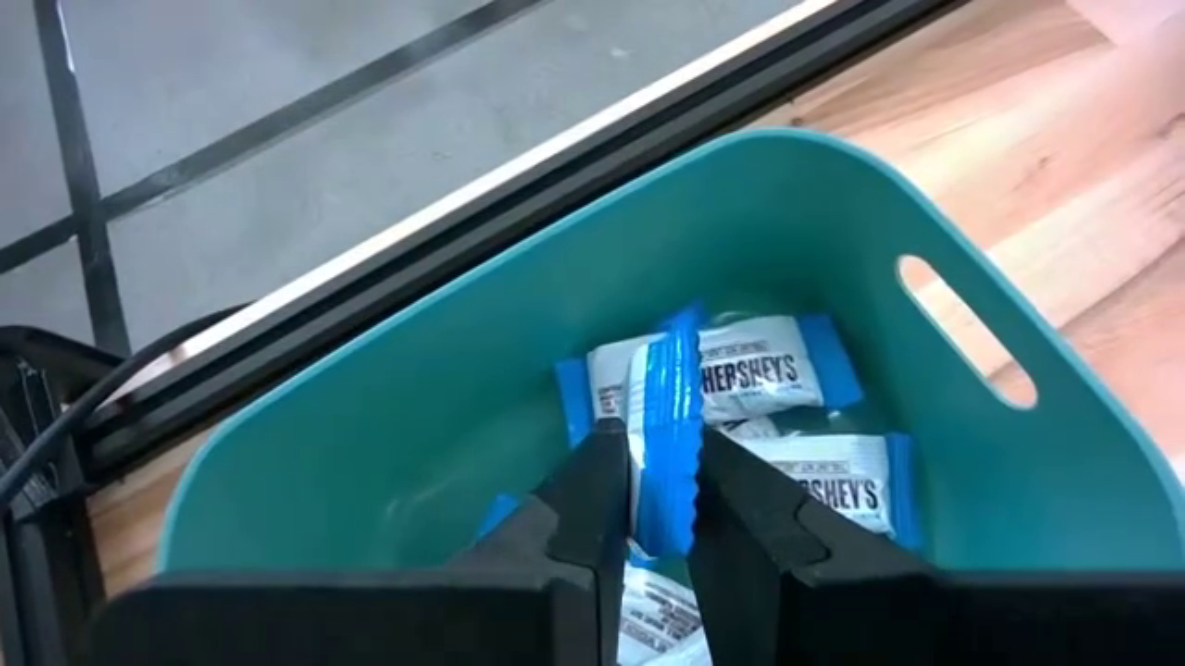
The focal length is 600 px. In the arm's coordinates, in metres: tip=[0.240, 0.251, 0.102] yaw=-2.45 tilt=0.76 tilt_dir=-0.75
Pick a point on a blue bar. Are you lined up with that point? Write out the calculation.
Blue bar: pixel (667, 435)
Spot straight below the gripper: (653, 442)
Gap right in the picture ≈ 0.003 m
Gap up in the picture ≈ -0.005 m
Picture right, in the arm's axes = (cos(yaw), sin(yaw)) = (cos(-2.45), sin(-2.45)) = (-0.770, -0.638)
Picture up, in the arm's axes = (-sin(yaw), cos(yaw)) = (0.638, -0.770)
Move = gap right * picture right + gap up * picture up = 0.003 * (-0.770, -0.638) + (-0.005) * (0.638, -0.770) = (-0.005, 0.002) m
New position = tip + move = (0.240, 0.251) + (-0.005, 0.002) = (0.235, 0.253) m
Length of the move = sqrt((-0.005)^2 + 0.002^2) = 0.005 m
Lined up (within 0.02 m)? 0.005 < 0.02, so yes
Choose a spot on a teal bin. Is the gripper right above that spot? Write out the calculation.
Teal bin: pixel (465, 333)
Spot straight below the gripper: (653, 442)
Gap right in the picture ≈ -0.052 m
Gap up in the picture ≈ 0.042 m
Picture right, in the arm's axes = (cos(yaw), sin(yaw)) = (cos(-2.45), sin(-2.45)) = (-0.770, -0.638)
Picture up, in the arm's axes = (-sin(yaw), cos(yaw)) = (0.638, -0.770)
Move = gap right * picture right + gap up * picture up = -0.052 * (-0.770, -0.638) + 0.042 * (0.638, -0.770) = (0.067, 0.001) m
New position = tip + move = (0.240, 0.251) + (0.067, 0.001) = (0.307, 0.252) m
Length of the move = sqrt(0.067^2 + 0.001^2) = 0.067 m
Lined up (within 0.02 m)? 0.067 >= 0.02, so no
